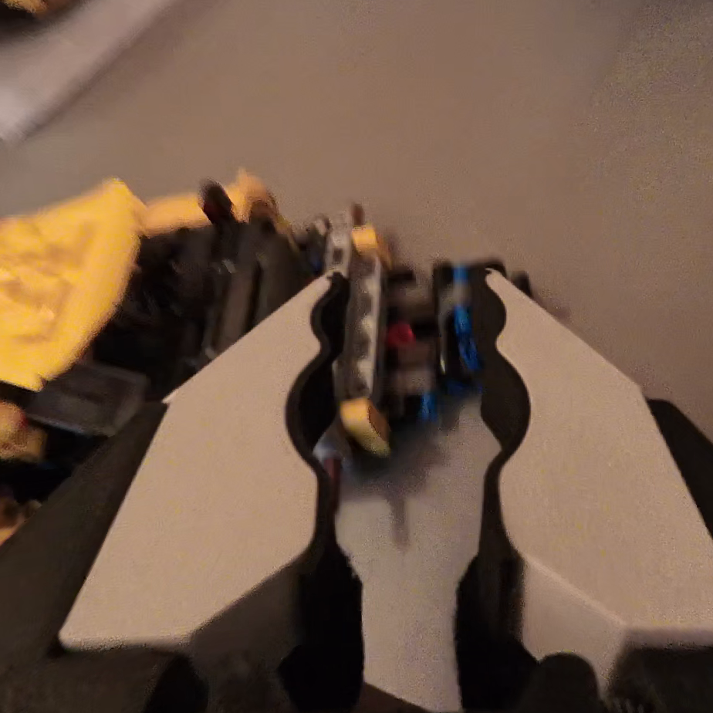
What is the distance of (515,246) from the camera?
0.213 meters

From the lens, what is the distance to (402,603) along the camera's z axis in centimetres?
16.9

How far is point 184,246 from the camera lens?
210 millimetres

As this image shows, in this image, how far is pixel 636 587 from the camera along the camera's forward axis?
0.216 ft

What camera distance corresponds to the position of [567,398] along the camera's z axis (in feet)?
0.302

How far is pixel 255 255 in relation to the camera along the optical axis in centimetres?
19.6

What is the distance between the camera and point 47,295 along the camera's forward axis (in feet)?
0.585

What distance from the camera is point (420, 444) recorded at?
0.623 feet
